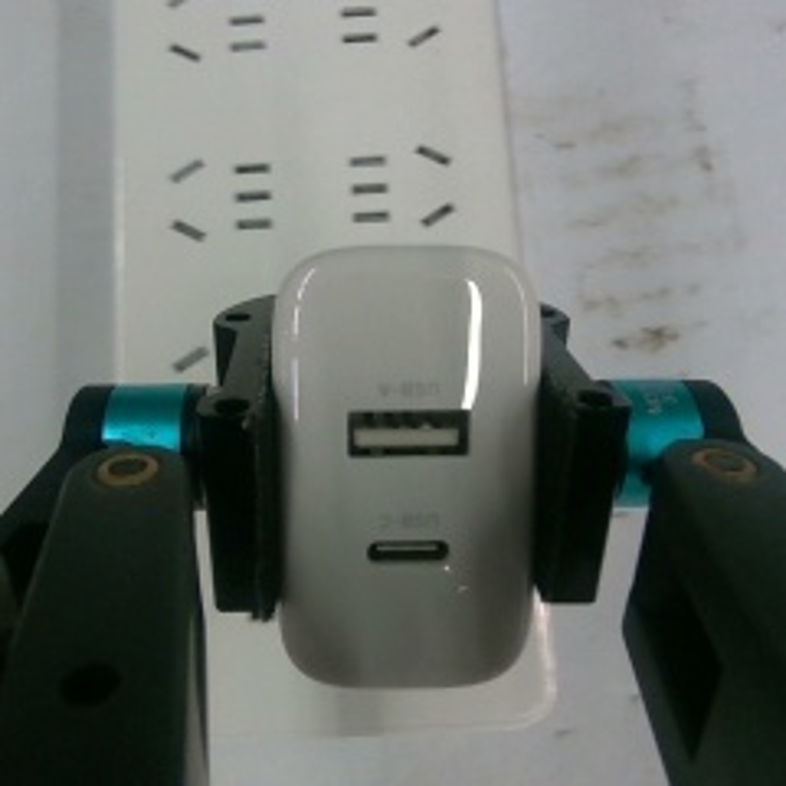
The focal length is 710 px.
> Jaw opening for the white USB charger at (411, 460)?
Around 3.3 centimeters
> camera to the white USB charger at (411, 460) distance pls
Around 9.2 centimeters
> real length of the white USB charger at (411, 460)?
Around 5.9 centimeters
